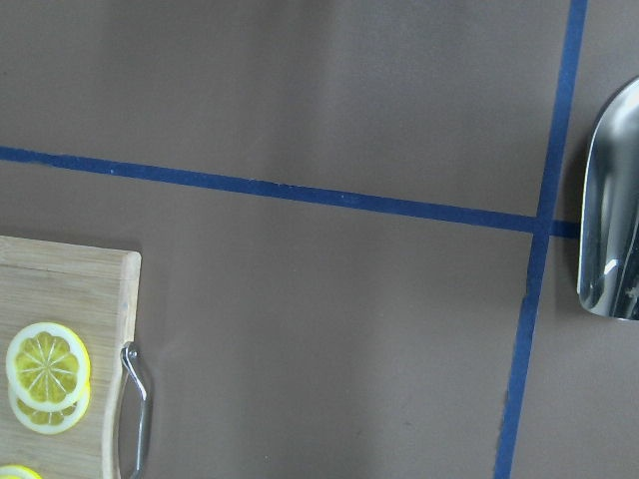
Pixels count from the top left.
The real-world distance between the spot at pixel x=504, y=279 and the spot at pixel x=133, y=79 is approximately 10.9 inches.
The distance from the spot at pixel x=483, y=255 to the spot at pixel x=217, y=96 is 7.9 inches.
The distance from the camera to the spot at pixel x=143, y=187 comes out to 12.3 inches.
From the lens, the spot at pixel x=483, y=255 is about 11.3 inches away.
Measured in 3D, the distance from the spot at pixel x=143, y=187 to the spot at pixel x=289, y=274 is 4.6 inches.
Relative to the camera, the spot at pixel x=289, y=274 sits at a depth of 11.9 inches.
